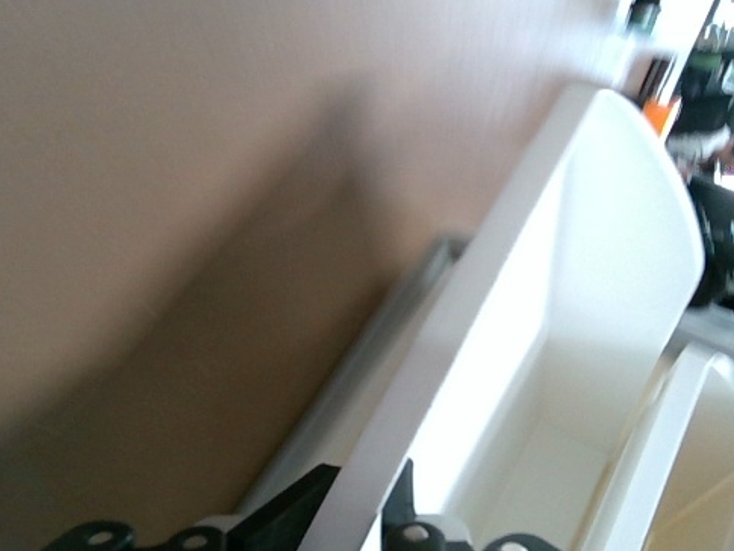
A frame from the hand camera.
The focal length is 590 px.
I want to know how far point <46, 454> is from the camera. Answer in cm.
roughly 16.4 cm

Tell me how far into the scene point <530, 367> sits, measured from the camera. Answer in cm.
roughly 30.3 cm

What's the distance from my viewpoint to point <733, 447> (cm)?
roughly 32.9 cm

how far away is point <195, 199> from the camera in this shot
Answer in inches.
roughly 6.7 in

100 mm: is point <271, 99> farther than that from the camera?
yes

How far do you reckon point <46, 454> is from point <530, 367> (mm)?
roughly 222 mm

